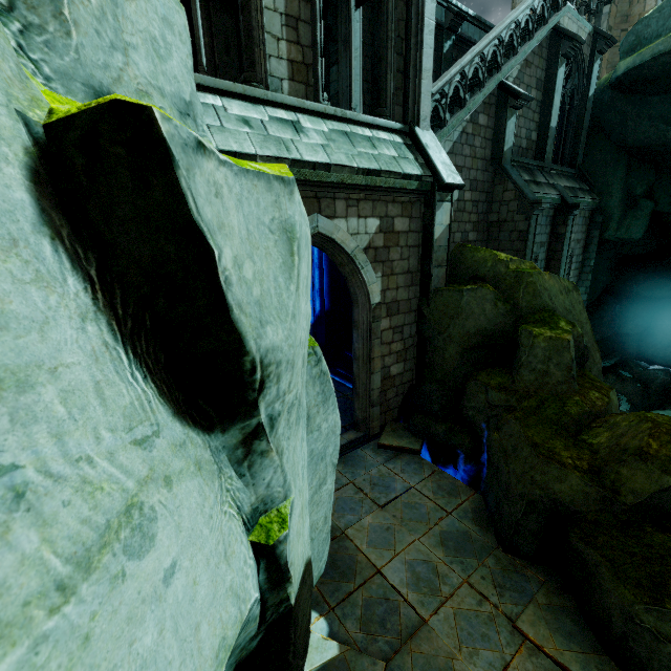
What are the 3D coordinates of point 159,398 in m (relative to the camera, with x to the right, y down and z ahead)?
(-0.70, 0.25, 1.34)

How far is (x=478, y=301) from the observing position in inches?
314

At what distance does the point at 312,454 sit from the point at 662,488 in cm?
479

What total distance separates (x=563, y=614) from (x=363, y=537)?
9.75 ft

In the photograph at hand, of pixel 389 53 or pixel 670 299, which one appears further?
pixel 670 299

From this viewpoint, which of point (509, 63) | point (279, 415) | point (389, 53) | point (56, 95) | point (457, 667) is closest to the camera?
point (56, 95)

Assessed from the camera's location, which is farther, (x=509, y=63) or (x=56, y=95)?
(x=509, y=63)

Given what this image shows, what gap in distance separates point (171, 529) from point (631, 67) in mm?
18513

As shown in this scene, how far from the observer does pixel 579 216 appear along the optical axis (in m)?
14.8

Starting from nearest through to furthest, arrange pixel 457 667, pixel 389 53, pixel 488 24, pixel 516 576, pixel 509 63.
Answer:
pixel 457 667, pixel 516 576, pixel 389 53, pixel 509 63, pixel 488 24

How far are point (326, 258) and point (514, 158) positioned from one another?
7.47 metres

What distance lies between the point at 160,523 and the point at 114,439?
1.07 ft

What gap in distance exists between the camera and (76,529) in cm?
88

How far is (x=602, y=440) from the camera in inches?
217

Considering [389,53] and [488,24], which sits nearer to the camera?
[389,53]

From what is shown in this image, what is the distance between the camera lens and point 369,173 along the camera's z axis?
6.73 metres

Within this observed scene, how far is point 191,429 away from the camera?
57.6 inches

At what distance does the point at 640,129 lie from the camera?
42.6ft

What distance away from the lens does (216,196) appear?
1285 millimetres

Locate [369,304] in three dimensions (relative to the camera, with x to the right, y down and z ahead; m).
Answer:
(0.78, -0.71, 7.70)

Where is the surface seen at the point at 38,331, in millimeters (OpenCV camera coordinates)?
(-820, -10, 925)

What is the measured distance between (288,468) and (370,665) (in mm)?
4003

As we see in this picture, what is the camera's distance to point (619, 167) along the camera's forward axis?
47.3 feet
